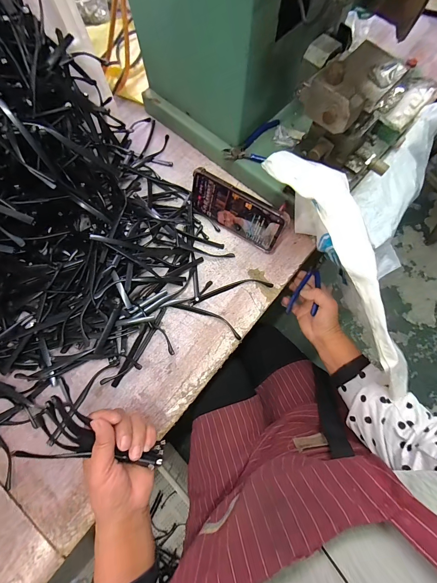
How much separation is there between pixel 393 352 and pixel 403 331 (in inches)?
40.78

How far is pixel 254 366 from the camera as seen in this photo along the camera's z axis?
543mm

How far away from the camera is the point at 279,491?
0.256 m

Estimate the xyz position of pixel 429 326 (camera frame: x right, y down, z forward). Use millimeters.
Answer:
(910, 149, 1194)

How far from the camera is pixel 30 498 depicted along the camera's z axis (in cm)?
36.1

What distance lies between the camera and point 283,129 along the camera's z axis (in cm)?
50.0

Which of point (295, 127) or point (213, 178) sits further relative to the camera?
point (295, 127)

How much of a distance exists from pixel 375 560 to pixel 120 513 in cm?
22.9

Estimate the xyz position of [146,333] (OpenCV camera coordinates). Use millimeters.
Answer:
(-109, 63, 422)

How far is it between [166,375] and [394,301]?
3.888 ft

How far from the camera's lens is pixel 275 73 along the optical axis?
440 mm

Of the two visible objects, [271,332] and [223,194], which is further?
[271,332]

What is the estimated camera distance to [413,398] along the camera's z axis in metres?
0.365

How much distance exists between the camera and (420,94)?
500 mm

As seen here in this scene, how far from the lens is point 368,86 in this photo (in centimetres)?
34.3

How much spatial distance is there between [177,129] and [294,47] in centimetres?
23.4

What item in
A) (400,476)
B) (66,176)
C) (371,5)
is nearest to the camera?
(400,476)

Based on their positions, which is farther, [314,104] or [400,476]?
[314,104]

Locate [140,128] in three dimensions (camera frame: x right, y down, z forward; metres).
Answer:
(-0.155, -0.325, 0.553)

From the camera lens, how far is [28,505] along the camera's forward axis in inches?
14.12

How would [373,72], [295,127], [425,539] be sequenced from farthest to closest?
1. [295,127]
2. [373,72]
3. [425,539]

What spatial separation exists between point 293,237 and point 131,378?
13.62 inches

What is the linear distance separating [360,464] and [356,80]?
0.426 metres
